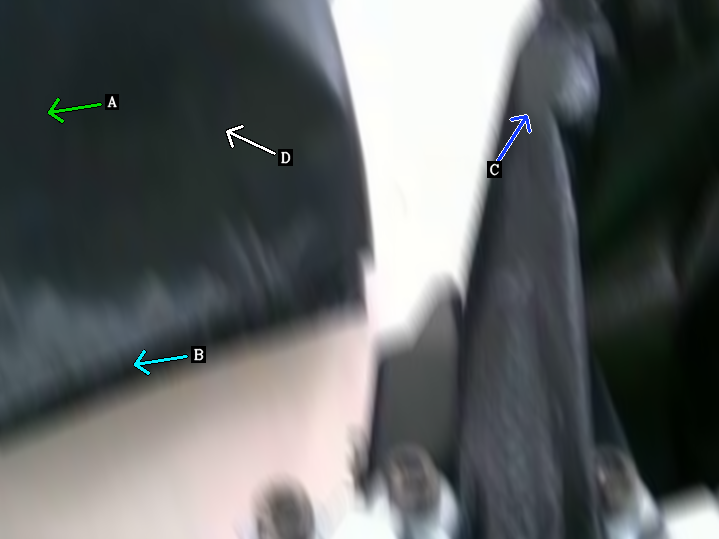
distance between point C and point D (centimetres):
28.2
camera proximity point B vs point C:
point C
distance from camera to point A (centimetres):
32.9
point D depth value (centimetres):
37.5
